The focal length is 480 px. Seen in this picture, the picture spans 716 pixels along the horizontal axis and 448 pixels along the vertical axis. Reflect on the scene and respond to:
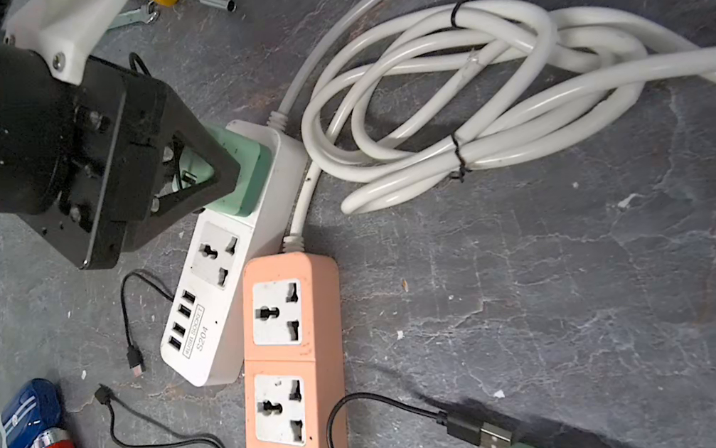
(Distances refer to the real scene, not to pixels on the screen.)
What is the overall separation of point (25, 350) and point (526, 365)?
47.6 centimetres

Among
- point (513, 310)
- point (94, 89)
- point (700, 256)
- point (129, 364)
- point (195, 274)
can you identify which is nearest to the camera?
point (94, 89)

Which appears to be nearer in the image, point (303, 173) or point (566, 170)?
point (566, 170)

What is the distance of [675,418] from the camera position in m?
0.21

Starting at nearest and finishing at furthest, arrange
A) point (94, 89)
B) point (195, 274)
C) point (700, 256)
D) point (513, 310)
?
point (94, 89) < point (700, 256) < point (513, 310) < point (195, 274)

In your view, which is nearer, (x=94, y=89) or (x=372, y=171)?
(x=94, y=89)

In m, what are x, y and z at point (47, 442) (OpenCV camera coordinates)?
(-0.269, 0.177, 0.356)

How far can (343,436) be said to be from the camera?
26.4cm

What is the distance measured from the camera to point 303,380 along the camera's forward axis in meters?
0.25

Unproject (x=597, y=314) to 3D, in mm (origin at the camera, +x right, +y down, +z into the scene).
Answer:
(99, 38, 230)

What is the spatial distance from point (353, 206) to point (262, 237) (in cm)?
7.4

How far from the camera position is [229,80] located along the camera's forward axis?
1.158 ft

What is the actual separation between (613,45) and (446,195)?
0.09 metres

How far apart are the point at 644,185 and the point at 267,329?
0.18 metres

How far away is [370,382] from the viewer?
267 millimetres

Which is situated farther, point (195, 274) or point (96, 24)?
point (195, 274)

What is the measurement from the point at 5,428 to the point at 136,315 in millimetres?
180

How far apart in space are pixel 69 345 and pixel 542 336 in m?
0.40

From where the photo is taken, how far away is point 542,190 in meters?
0.25

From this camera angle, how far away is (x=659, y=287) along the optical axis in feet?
0.73

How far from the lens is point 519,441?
234 millimetres

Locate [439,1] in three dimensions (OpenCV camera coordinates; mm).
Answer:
(40, -112, 286)

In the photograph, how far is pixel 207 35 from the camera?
14.58 inches
